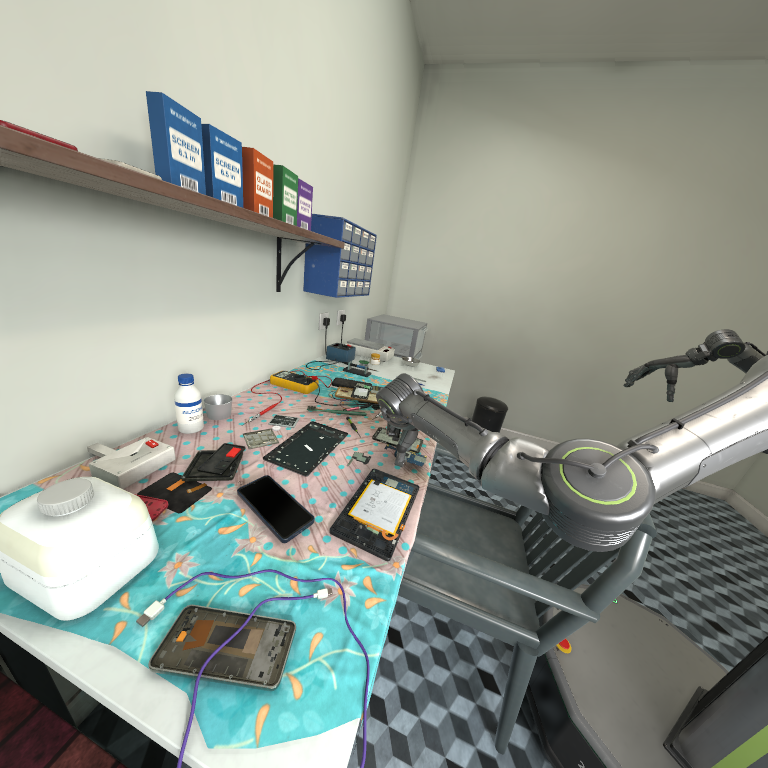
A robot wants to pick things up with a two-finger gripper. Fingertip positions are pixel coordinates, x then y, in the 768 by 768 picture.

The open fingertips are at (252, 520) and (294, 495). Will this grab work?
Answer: Yes

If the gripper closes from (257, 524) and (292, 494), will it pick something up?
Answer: Yes

